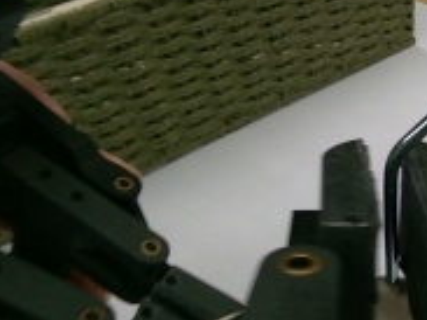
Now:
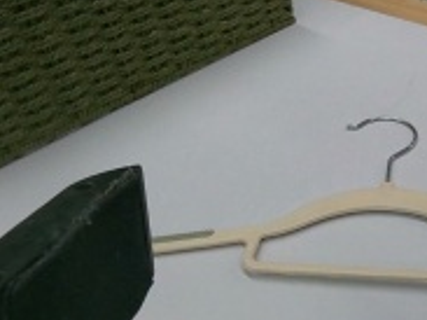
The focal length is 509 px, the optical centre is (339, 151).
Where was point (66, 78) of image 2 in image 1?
[155, 109]
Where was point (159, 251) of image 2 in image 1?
out of view
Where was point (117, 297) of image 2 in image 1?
on the gripper
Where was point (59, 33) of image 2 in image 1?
[151, 59]
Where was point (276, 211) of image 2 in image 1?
out of view
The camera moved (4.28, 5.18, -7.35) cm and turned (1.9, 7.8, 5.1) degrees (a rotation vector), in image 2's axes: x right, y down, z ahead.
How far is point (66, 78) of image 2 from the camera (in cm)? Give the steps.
Same point in image 1: (155, 109)
Lens distortion: small
With the camera's turn undone = (155, 109) rotated by (-1.9, -7.8, -5.1) degrees = (70, 145)
Parallax in y = 145 - 78 = 67 px
Pixels from centre = 145 - 151 = -6 px
Depth = (focal length · move down - pixels from centre · move ahead) / parallax = (509 · 5.18 - (-6) · (-7.35)) / 67 = (2636.62 - 44.1) / 67 = 2592.52 / 67 = 38.7 cm
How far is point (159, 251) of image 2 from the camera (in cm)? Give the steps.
Same point in image 1: out of view, so can't triangulate
Depth by eye ≈ 29.0 cm
